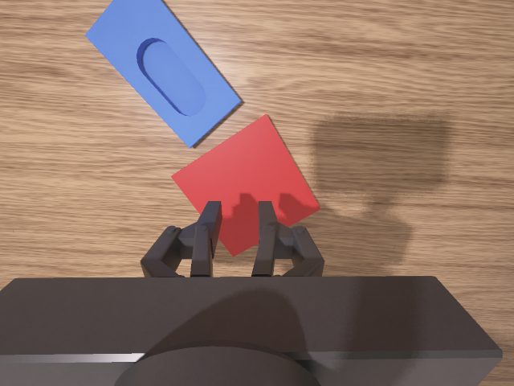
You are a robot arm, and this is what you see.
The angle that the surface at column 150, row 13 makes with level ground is 0 degrees.
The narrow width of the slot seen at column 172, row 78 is 27 mm.
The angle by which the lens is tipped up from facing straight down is 19 degrees.
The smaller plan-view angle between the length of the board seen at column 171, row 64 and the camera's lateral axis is 50 degrees.
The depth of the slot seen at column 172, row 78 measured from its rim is 7 mm.
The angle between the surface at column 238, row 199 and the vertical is 90 degrees.
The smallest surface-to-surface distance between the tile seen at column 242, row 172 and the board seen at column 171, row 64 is 10 mm.
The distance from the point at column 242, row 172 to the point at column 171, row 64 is 94 mm.
